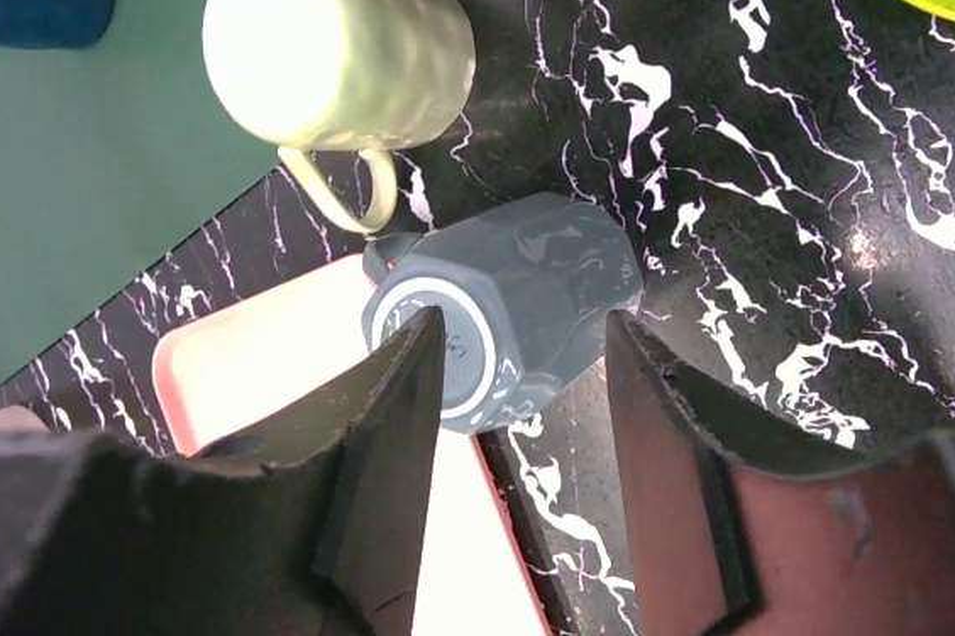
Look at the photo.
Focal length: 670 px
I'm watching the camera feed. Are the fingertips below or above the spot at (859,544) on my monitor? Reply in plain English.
The fingertips appear above the spot at (859,544) in the picture.
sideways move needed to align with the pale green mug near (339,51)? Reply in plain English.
For the fingers to line up with the pale green mug near (339,51), the hand should shift 68 millimetres left.
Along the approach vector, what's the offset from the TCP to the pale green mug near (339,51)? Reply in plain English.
The approach depth from the fingertips to the pale green mug near (339,51) is about 126 millimetres.
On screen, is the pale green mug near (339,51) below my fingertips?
No.
